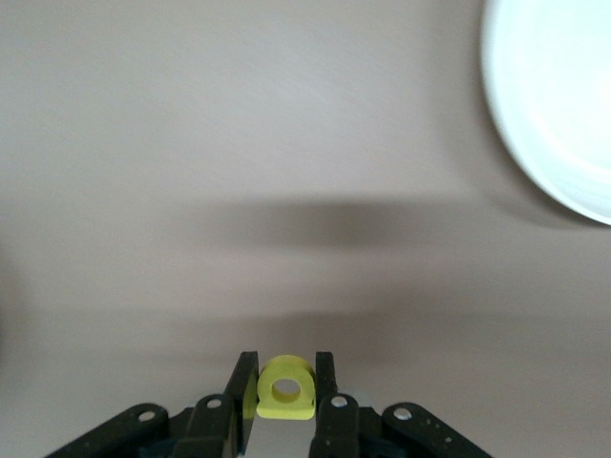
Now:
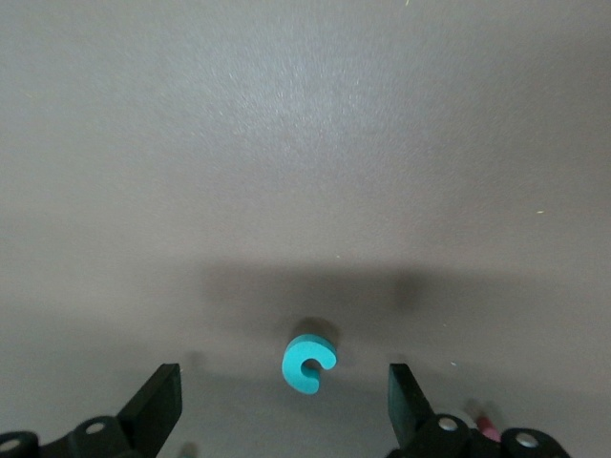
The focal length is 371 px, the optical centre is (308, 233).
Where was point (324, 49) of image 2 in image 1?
[426, 384]
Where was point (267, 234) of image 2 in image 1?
out of view
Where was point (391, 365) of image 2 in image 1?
on the gripper
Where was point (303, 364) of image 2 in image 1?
out of view
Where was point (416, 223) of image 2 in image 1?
out of view
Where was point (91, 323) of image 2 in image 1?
out of view
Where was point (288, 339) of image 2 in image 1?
out of view
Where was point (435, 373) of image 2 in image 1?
out of view
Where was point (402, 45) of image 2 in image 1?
[477, 377]
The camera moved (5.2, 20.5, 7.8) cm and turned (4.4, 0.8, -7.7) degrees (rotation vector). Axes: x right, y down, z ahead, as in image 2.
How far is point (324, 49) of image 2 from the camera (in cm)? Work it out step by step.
Same point in image 1: (426, 384)
Lens distortion: small
Without the rotation = (426, 384) rotated by (-4.4, -0.8, 7.7) degrees = (401, 432)
Parallax in y = 432 - 49 = 383 px
Pixels from centre = 432 - 233 = 199 px
Depth = (focal length · move down - pixels from centre · move ahead) / parallax = (371 · 20.5 - 199 · 7.8) / 383 = (7605.5 - 1552.2) / 383 = 6053.3 / 383 = 15.8 cm
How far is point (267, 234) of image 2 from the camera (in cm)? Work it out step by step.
Same point in image 1: out of view, so can't triangulate
Depth by eye ≈ 16.6 cm
